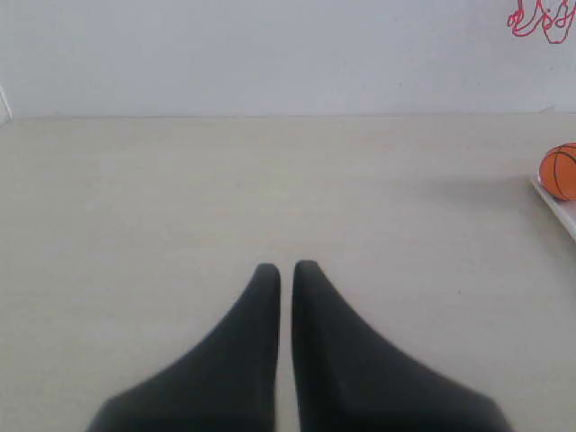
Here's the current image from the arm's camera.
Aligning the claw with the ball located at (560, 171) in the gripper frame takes 0.273 meters right and 0.063 meters down.
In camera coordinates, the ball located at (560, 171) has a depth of 0.449 meters.
